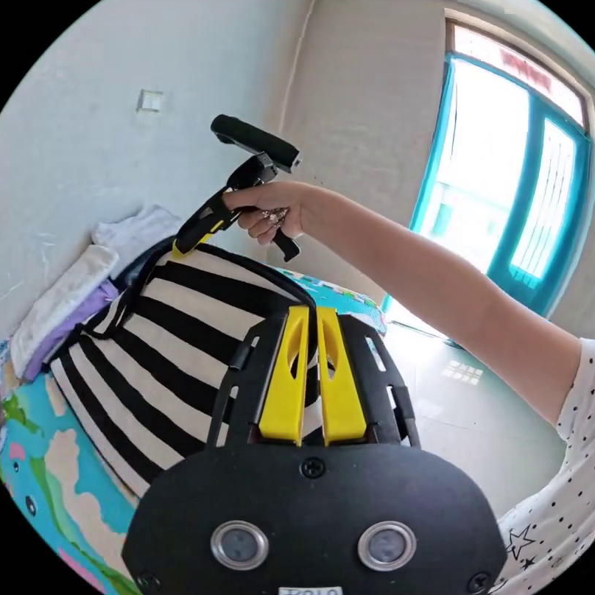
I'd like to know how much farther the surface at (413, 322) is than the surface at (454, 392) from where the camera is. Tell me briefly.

About 0.7 meters further away.

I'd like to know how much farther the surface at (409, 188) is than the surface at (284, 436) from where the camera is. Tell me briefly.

About 1.3 meters further away.

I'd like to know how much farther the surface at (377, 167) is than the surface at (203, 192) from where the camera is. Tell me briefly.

About 0.2 meters further away.

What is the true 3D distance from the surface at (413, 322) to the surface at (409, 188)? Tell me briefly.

Approximately 1.3 meters.

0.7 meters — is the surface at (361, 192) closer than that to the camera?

Nope.

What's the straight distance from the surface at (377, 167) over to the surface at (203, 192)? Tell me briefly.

About 1.3 meters.

